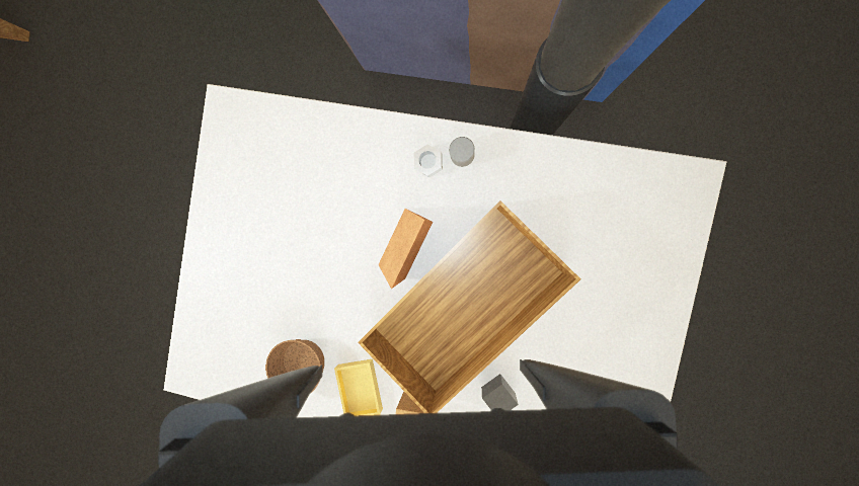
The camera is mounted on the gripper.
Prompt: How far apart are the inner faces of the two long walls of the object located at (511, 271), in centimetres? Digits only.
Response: 12.9

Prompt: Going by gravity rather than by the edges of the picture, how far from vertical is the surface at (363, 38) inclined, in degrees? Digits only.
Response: 0

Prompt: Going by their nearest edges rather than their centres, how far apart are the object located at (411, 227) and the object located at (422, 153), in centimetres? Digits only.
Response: 5.5

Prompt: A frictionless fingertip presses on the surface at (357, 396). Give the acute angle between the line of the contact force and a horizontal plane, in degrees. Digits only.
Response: 90

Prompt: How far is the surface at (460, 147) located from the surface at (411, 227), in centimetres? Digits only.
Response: 12.8

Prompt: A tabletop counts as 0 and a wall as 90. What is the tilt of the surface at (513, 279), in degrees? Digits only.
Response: 0

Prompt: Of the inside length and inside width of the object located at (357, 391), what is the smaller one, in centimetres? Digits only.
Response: 4.8

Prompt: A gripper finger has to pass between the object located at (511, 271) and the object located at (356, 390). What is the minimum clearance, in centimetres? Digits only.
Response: 3.5

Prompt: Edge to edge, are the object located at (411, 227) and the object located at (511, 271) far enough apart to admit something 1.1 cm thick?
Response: yep

